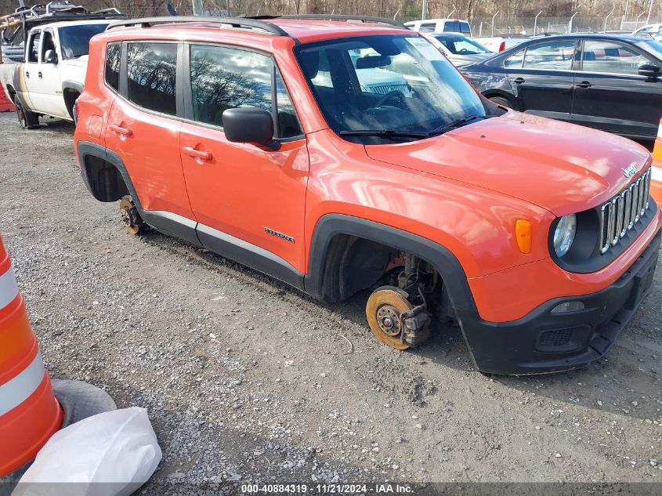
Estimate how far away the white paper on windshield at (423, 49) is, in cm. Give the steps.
Opposite edges: (405, 37), (445, 57)
True span ≈ 32.3 cm
Span in pixels = √((445 - 405)² + (57 - 37)²) = 45 px
Focal length ≈ 550 px
Depth = focal length × true span / span in pixels = 550 × 32.3 / 45 = 394.8 cm
